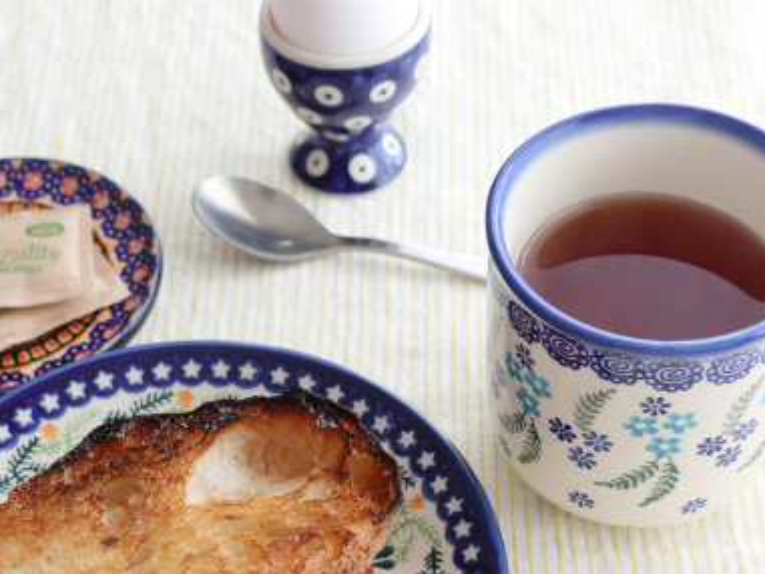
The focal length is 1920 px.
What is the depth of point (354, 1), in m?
0.598
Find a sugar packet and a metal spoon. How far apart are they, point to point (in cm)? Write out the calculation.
Sugar packet: pixel (3, 324), depth ~ 61.7 cm
Metal spoon: pixel (296, 227), depth ~ 64.1 cm
Offset across the image ~ 10.0 cm
Depth offset = 64.1 - 61.7 = 2.4 cm
Distance = sqrt(offset across the image**2 + depth offset**2) = sqrt(10.0**2 + 2.4**2) = 10.3 cm
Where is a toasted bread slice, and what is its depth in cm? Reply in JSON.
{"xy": [183, 550], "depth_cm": 52.0}
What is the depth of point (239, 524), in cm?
52.8
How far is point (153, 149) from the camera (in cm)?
68.5
